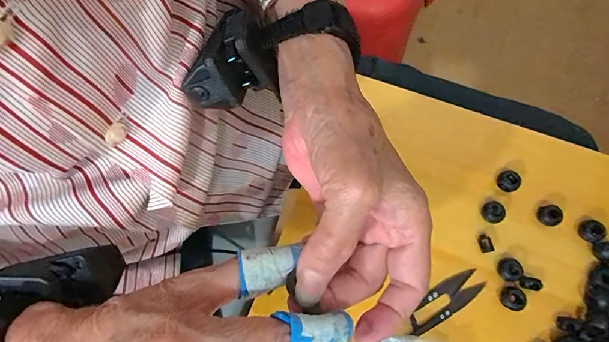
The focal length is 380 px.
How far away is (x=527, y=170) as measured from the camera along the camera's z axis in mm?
322

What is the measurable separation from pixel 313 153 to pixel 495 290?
212 mm

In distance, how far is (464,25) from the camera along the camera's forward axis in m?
0.986

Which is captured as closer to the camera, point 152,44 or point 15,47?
point 15,47

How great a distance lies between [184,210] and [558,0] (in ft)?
3.668

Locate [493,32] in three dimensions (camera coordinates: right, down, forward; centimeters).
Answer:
(48.9, -36.0, 97.5)

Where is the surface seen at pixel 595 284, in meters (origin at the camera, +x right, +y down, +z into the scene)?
(0.222, 0.087, 0.287)

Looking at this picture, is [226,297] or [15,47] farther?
[226,297]

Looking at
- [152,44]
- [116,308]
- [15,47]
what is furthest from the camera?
[152,44]

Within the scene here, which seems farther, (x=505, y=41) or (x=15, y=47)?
(x=505, y=41)

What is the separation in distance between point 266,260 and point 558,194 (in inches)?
10.43

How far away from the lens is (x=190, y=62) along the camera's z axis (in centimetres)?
21.7

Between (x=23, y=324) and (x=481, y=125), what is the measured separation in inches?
13.82

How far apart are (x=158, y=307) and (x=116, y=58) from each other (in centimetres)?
12.9

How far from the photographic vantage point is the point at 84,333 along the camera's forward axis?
174 mm

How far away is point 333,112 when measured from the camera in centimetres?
18.0

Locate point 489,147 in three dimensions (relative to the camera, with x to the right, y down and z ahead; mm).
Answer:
(162, -21, 331)

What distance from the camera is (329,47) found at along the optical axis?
199mm

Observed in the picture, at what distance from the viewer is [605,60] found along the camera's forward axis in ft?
2.970

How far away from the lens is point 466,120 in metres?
0.341

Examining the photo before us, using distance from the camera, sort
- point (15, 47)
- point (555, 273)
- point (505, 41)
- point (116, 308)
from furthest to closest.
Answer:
point (505, 41), point (555, 273), point (116, 308), point (15, 47)

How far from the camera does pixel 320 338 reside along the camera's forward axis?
0.568 feet

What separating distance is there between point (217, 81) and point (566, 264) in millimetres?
299
